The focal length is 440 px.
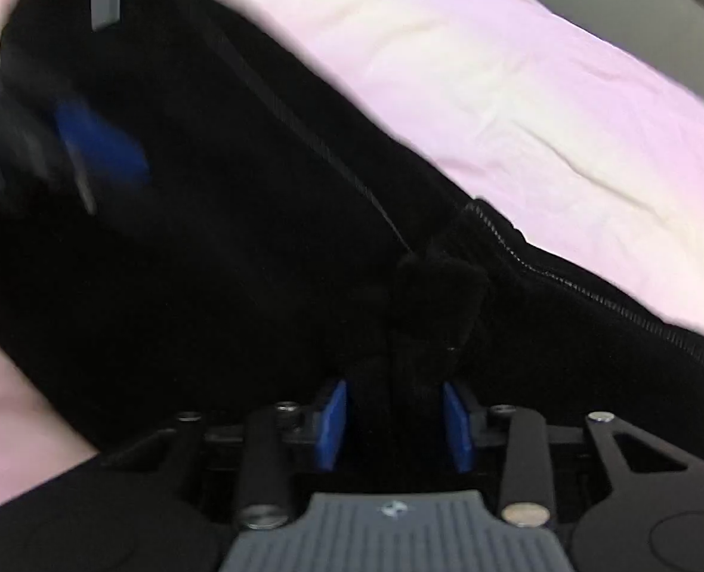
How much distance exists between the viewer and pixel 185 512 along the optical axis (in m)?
0.057

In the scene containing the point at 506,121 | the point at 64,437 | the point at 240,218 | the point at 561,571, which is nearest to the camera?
the point at 561,571

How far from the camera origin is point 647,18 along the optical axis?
68.4 cm

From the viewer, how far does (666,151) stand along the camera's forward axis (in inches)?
18.09

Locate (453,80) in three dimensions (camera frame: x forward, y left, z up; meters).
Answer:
(0.438, -0.106, 0.225)

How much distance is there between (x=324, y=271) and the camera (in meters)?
0.215

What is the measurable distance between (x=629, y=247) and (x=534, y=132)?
0.155m

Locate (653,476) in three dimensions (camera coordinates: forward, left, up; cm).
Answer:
(5.5, -4.8, -3.2)

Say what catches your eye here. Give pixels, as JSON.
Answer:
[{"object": "pants", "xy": [222, 269]}, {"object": "grey label", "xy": [105, 6]}]

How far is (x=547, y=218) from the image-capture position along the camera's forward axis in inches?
12.98

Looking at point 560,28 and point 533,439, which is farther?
point 560,28

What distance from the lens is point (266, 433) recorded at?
84 millimetres

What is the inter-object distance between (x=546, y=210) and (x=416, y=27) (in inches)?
13.55

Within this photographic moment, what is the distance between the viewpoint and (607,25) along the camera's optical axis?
2.451 feet

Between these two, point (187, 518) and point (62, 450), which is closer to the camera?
point (187, 518)

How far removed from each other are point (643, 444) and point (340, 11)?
0.583 metres

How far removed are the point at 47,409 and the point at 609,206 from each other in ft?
1.481

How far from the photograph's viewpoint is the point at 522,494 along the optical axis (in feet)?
0.193
